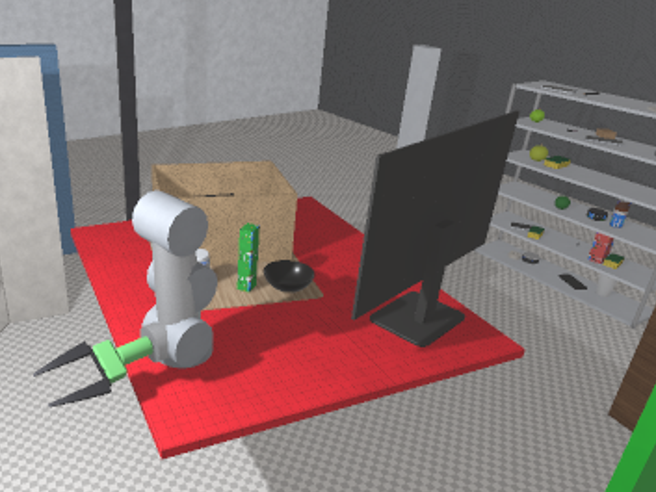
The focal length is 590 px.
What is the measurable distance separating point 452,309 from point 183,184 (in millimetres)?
916

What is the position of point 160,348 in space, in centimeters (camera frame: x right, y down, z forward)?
(-34.7, 21.3, 117.9)

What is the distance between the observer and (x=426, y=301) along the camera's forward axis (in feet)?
5.023

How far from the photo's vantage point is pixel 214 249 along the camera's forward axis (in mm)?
1707

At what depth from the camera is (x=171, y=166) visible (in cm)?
184.8

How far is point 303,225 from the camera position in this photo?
2.062 meters

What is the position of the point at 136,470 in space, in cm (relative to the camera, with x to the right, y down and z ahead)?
(-59.6, 70.4, 174.8)

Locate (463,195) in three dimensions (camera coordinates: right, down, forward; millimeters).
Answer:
(324, -123, 1526)

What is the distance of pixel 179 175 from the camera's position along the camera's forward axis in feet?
6.135

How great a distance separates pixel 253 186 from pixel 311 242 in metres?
0.273

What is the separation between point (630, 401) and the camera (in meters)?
2.235

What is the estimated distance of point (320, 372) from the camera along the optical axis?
1.344m

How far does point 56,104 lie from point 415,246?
197.8cm

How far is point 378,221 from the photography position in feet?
4.081

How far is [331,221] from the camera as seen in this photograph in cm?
211.4
